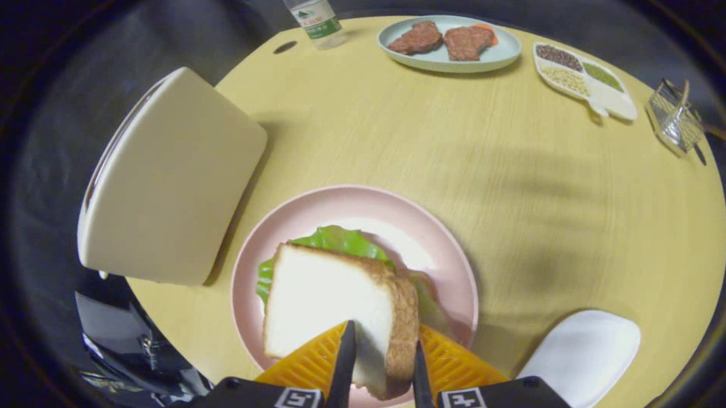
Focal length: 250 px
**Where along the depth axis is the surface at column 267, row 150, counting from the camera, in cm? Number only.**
30.1

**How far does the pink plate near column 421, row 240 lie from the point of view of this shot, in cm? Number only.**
18.7

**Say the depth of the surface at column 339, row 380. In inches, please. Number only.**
3.0

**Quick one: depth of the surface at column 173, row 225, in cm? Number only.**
19.5

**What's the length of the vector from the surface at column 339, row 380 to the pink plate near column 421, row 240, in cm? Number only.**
13.3

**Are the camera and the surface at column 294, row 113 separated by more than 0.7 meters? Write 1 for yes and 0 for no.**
0

